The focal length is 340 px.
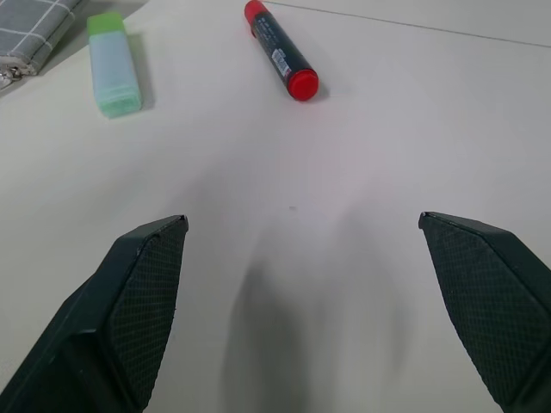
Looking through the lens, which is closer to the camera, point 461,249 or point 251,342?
point 461,249

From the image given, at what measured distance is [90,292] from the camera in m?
0.061

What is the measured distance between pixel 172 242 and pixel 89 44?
19.5 centimetres

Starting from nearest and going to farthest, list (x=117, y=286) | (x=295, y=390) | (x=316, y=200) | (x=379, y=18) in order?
(x=117, y=286)
(x=295, y=390)
(x=316, y=200)
(x=379, y=18)

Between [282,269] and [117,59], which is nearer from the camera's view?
[282,269]

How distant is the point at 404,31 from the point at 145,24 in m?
0.187

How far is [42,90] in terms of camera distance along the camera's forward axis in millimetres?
207

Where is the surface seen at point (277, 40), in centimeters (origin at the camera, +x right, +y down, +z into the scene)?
(0.4, -10.1, 20.5)

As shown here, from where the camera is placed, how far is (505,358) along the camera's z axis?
65mm

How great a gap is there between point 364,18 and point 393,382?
0.235m

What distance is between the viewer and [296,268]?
0.135 metres

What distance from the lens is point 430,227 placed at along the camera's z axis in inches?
3.79

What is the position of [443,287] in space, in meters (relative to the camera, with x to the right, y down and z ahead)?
(0.045, 0.021, 0.088)

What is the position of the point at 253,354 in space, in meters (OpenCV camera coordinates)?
(-0.006, 0.051, 0.116)

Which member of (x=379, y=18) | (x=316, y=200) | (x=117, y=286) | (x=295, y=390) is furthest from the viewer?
(x=379, y=18)

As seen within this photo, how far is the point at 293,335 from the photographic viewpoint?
0.120 metres

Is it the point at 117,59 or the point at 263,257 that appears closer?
the point at 263,257

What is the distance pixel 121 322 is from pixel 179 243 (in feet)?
0.119

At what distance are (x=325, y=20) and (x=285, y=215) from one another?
17.0 cm

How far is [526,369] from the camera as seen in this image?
0.060 meters

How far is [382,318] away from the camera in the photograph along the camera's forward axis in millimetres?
122

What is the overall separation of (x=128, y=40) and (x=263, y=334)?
22.5 cm

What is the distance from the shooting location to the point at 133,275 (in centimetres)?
6.4
